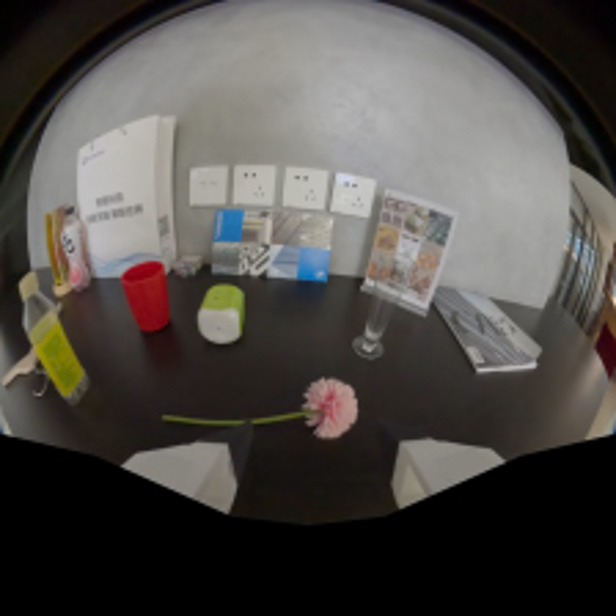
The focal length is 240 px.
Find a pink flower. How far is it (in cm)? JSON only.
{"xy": [331, 408], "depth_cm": 20.7}
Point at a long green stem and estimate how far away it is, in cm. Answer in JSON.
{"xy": [215, 422], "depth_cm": 21.0}
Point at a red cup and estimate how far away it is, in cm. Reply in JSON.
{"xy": [147, 295], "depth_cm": 27.0}
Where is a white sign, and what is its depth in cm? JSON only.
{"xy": [125, 193], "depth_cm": 32.2}
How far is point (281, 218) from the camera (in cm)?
45.4
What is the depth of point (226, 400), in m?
0.240
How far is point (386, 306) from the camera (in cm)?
28.6
